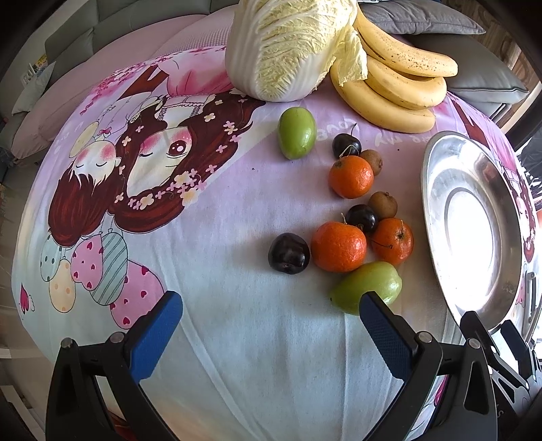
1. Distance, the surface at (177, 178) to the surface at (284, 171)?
~10.1 cm.
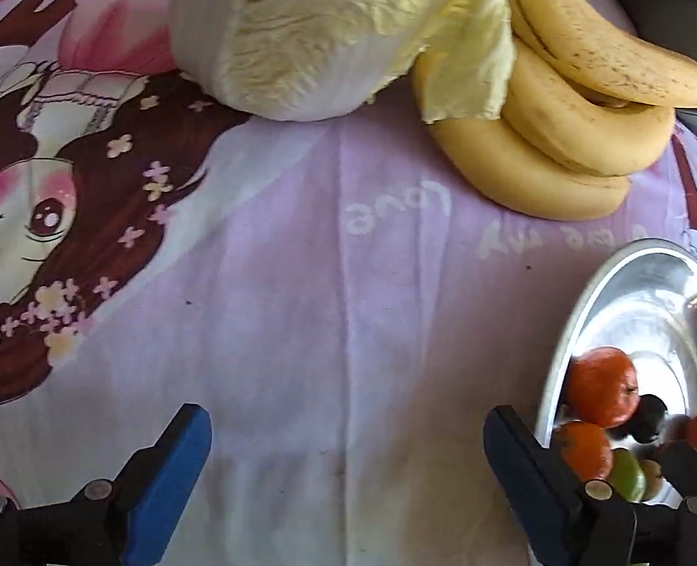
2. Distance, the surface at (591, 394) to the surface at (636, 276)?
~8.2 cm.
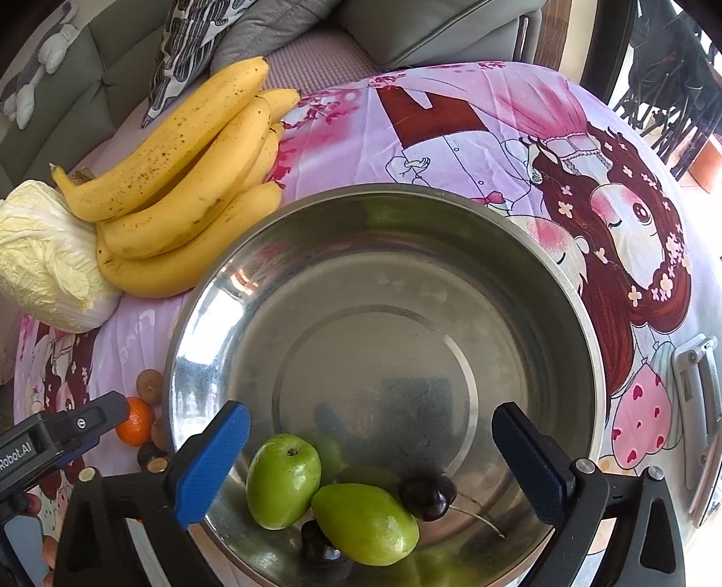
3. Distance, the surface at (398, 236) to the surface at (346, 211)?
~3.3 cm.
